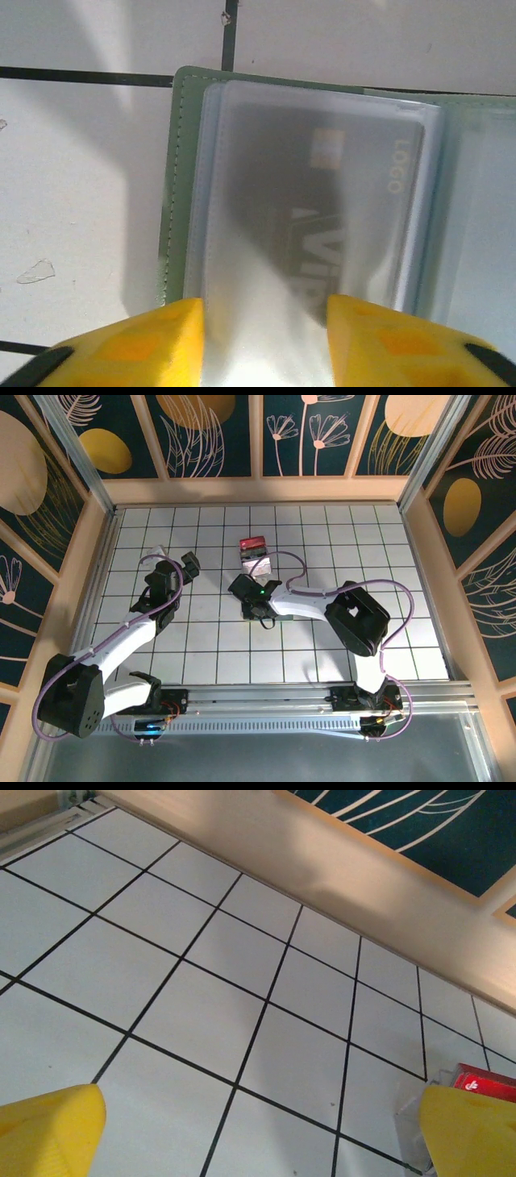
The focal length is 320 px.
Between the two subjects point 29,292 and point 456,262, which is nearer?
point 456,262

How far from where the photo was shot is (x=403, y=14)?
0.320 ft

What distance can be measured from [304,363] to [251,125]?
0.072 m

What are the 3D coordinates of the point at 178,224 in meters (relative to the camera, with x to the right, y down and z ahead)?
(-0.026, 0.009, 0.105)

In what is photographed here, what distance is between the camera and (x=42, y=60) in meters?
0.109

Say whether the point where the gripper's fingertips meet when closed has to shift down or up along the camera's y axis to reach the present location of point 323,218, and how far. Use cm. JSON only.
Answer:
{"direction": "up", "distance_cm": 2.8}

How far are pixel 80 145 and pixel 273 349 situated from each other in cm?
9.3

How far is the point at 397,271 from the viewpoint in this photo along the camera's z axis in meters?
0.090

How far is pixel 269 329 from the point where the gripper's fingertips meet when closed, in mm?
5

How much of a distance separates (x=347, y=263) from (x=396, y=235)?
1.6 cm

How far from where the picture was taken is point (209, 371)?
0.097 m

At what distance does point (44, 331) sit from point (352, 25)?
0.152 meters

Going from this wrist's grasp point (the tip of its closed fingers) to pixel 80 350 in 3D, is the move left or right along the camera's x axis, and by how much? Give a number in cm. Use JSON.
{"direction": "left", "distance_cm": 3.8}

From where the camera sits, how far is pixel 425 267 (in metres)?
0.093

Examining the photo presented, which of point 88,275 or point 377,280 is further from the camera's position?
point 88,275

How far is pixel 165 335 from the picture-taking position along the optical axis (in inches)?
2.72

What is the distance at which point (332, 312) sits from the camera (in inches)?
3.37

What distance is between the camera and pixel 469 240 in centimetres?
9.3

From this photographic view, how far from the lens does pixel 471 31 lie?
3.78 inches

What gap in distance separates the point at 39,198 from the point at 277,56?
0.097 meters

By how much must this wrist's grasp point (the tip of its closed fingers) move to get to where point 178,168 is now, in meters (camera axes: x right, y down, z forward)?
(-0.028, -0.044, 0.012)

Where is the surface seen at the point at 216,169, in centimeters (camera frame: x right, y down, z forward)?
(-1.2, -0.8, 9.2)

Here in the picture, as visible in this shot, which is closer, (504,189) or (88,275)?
(504,189)

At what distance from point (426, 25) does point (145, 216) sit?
109 mm

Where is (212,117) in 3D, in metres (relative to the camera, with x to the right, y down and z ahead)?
(-0.013, -0.023, 0.093)
